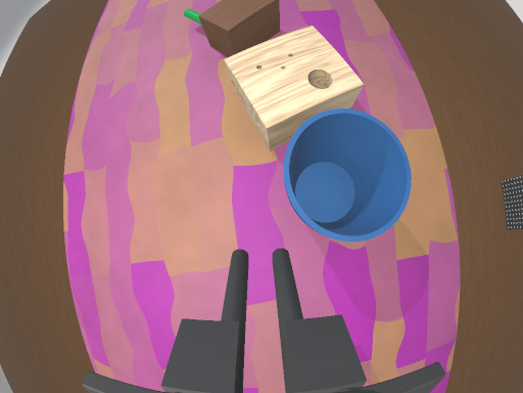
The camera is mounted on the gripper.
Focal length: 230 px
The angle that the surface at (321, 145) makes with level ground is 83°.
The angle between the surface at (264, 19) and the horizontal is 90°.
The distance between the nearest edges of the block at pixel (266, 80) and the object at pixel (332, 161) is 24 mm.
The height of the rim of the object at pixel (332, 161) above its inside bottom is 94 mm.
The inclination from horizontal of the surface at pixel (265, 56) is 0°.
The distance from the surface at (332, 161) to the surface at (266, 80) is 107 mm.
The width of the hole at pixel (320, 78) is 23 mm.
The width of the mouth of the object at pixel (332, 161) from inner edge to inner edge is 84 mm.
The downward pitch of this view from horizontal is 82°.
